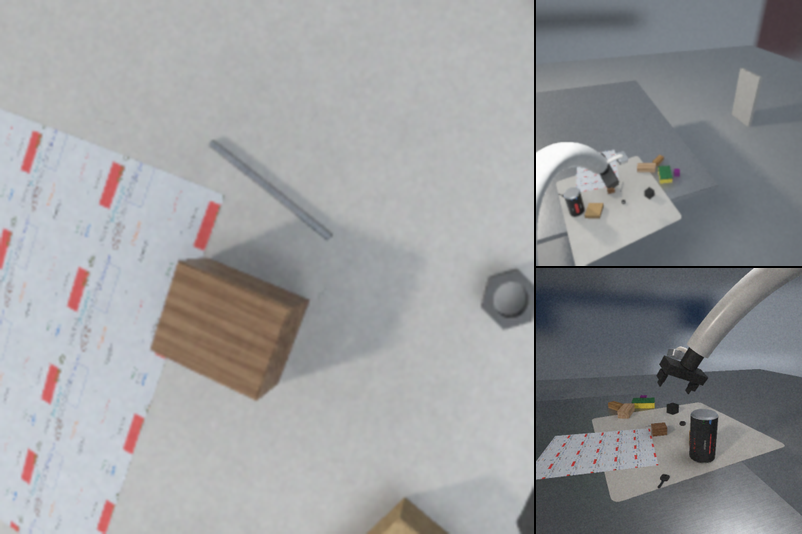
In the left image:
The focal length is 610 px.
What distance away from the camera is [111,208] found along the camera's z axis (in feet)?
0.86

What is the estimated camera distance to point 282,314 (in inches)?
8.29

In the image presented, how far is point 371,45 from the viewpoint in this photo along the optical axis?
22.4 cm

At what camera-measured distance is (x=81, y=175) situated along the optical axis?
266mm

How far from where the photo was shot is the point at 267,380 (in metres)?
0.22

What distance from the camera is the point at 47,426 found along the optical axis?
0.28 m

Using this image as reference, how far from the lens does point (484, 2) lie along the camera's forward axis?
0.688ft

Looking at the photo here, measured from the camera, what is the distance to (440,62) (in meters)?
0.22
